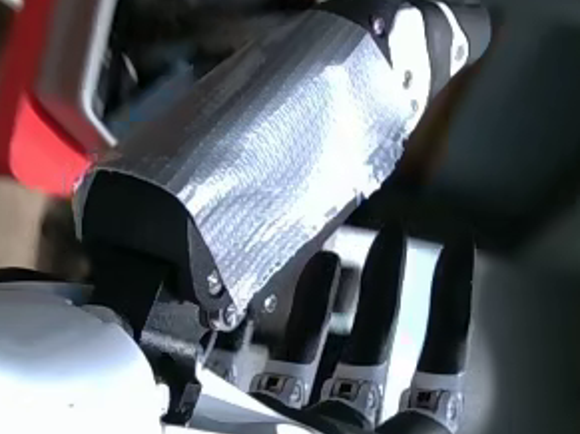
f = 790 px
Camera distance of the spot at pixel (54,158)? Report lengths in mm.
1326 millimetres
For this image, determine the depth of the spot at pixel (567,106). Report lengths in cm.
393.0 centimetres
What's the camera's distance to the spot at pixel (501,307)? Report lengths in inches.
203.3 inches
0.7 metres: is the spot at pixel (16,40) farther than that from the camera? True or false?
true
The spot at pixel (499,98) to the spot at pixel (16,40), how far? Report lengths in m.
3.254 metres
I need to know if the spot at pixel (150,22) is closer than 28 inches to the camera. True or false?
false
